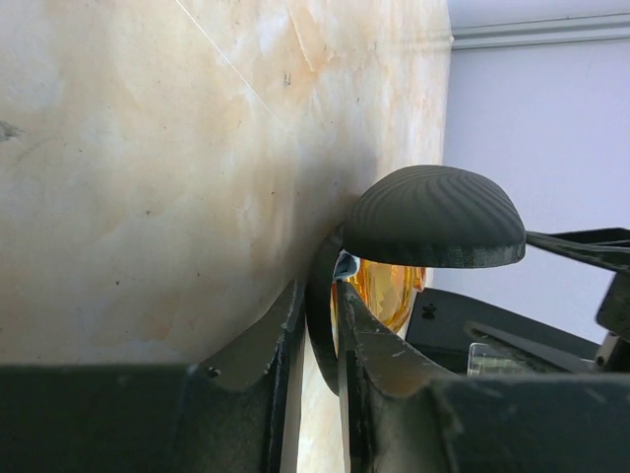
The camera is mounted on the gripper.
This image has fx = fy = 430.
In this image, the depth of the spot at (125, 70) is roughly 8 cm.
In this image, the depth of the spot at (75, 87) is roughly 7 cm.
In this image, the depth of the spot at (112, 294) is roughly 9 cm.
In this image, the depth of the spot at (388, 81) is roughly 29 cm.
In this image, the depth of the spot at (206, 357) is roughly 12 cm.
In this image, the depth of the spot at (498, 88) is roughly 68 cm.
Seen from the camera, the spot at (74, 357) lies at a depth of 8 cm.
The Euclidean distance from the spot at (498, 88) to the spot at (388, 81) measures 49 cm.
